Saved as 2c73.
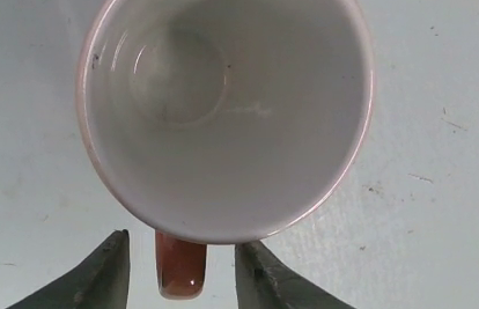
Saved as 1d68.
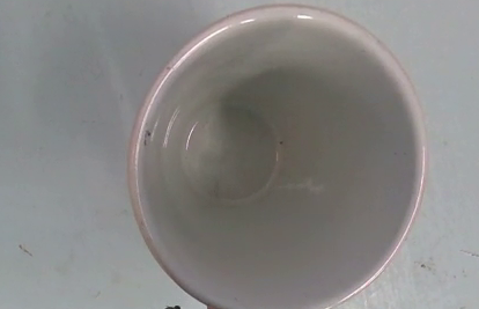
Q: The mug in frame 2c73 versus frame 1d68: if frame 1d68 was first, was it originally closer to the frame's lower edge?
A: yes
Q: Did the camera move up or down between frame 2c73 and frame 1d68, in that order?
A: up
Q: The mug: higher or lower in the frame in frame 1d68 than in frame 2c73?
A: lower
